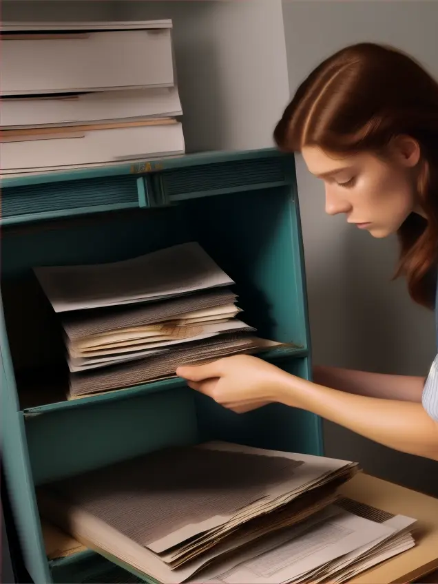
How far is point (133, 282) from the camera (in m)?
1.242
